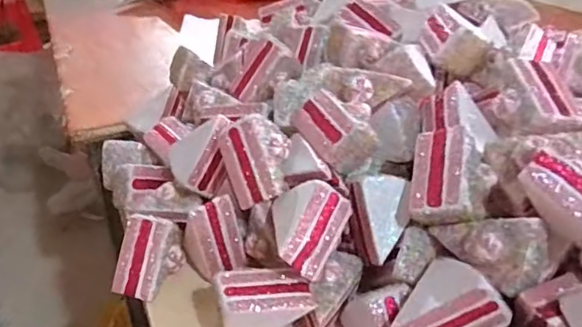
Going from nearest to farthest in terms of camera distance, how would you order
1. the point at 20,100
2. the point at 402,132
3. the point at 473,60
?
the point at 402,132 → the point at 473,60 → the point at 20,100

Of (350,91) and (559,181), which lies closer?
(559,181)

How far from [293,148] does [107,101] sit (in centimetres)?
40.5

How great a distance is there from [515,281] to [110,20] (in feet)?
3.115

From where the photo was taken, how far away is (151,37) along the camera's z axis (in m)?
1.038

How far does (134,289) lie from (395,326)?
0.849ft

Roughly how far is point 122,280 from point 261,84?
30.8 centimetres

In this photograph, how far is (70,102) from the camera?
782 millimetres

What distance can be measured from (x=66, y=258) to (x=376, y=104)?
4.020ft

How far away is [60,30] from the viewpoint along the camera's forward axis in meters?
1.026

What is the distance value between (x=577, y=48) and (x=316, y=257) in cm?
51.6

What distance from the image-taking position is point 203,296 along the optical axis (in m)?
0.530

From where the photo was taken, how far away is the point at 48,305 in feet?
4.437

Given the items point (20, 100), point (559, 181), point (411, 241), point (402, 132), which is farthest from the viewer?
point (20, 100)

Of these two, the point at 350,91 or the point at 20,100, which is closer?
the point at 350,91

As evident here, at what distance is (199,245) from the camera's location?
521 mm

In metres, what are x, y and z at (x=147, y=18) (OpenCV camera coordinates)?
(-0.314, -0.309, 1.107)

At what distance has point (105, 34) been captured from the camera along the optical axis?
3.385ft

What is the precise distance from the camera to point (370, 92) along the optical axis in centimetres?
57.2

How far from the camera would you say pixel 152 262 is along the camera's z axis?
1.702 feet

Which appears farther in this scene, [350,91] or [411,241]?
[350,91]

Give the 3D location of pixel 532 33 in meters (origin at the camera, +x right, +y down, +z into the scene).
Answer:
(0.275, -0.149, 0.688)

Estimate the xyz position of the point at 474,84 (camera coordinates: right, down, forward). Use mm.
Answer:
(217, -94, 700)
